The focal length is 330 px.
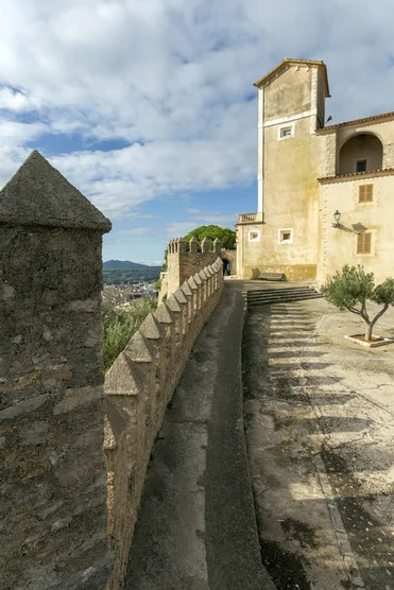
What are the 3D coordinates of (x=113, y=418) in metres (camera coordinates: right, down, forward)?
(-0.60, 0.89, 2.34)

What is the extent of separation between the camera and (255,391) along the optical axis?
6.25m

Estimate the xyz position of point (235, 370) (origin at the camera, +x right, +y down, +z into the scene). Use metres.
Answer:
(0.75, 1.48, 6.31)

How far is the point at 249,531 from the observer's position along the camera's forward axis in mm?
2989

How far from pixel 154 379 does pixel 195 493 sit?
127cm

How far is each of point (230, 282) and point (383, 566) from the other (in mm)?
17260

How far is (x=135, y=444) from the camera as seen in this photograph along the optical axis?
9.40ft

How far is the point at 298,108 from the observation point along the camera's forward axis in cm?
2039

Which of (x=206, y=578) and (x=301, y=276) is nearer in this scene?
(x=206, y=578)

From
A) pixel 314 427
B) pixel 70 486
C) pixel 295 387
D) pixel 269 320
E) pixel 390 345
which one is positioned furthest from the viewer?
pixel 269 320

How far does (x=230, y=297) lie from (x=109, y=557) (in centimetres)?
1232

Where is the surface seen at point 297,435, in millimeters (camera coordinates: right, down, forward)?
(1493, 2082, 4781)

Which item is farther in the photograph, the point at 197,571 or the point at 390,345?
the point at 390,345

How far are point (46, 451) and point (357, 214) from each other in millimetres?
19220

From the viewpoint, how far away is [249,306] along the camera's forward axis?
14.3 m

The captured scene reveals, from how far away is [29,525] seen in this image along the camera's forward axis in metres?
1.77

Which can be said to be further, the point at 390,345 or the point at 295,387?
the point at 390,345

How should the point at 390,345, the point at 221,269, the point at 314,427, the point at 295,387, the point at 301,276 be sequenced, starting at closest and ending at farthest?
the point at 314,427 → the point at 295,387 → the point at 390,345 → the point at 221,269 → the point at 301,276

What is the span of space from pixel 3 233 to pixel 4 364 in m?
0.67

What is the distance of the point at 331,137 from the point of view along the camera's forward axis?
63.7ft

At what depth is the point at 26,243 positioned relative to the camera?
1.73 metres

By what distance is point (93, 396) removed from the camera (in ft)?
6.37

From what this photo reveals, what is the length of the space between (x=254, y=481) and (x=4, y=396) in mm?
3249
